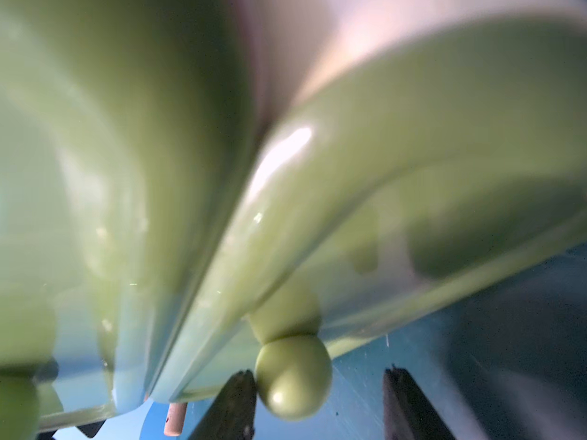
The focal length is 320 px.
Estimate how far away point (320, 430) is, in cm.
15.4
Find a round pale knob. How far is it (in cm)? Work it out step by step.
Pixel: (292, 360)
Edges: (257, 383), (331, 373)
Size in pixels = sqrt((331 - 257)^2 + (383 - 373)^2) = 75 px
Actual size ≈ 2.2 cm
Depth = focal length * actual size / size in pixels = 320 * 2.2 / 75 = 9.4 cm
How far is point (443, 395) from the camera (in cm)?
9.5
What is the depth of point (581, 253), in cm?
6.9
